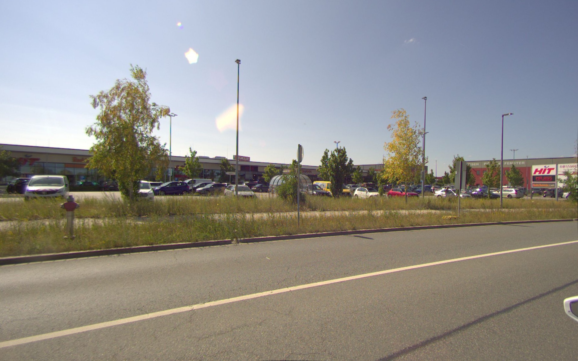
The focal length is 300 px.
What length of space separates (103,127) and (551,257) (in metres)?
15.6

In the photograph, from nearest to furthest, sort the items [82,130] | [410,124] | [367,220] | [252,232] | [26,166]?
[252,232], [367,220], [82,130], [410,124], [26,166]

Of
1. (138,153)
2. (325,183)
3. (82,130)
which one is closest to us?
(82,130)

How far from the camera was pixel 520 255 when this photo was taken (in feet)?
20.9

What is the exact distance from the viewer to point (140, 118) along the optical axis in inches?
519

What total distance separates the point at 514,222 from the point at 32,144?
189 feet

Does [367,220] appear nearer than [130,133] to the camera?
Yes

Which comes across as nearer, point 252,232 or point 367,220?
point 252,232

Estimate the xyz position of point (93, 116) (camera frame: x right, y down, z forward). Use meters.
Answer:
(-8.86, -2.86, 13.26)

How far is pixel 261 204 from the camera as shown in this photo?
51.1 ft

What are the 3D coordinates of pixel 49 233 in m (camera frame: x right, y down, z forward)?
(-5.34, 1.09, 6.55)

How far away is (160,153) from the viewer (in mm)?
13903

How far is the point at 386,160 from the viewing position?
22.1m

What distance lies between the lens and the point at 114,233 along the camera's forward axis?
7204 millimetres

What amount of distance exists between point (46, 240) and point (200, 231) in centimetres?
317

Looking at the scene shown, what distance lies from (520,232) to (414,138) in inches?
497

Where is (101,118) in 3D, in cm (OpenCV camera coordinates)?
(-837, -274, 1306)

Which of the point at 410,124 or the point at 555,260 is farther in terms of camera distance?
the point at 410,124

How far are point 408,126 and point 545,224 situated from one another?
32.8 feet

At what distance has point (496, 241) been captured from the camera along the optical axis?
325 inches

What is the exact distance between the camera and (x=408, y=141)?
21.1 metres

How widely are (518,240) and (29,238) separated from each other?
12351mm

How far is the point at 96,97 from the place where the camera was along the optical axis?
12.6 m
